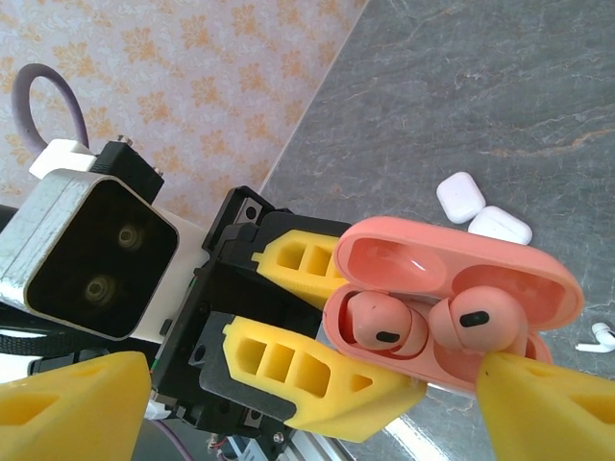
1. Would the salmon-pink case at [419, 263] sit on the left once the photo is rotated through 180 degrees?
yes
2. With a horizontal ruler's zero at the left edge of the photo, which has the smaller reading, the white earbud at [599, 331] or the edge earbud at [483, 321]?
the edge earbud
3. If the white earbud at [599, 331] were stacked directly on top of the edge earbud at [483, 321], which way would the white earbud at [599, 331] have to shift sideways in the image: left or right?
left
4. To move the salmon-pink case at [419, 263] away from the middle of the image, do I slide it left or right?
right
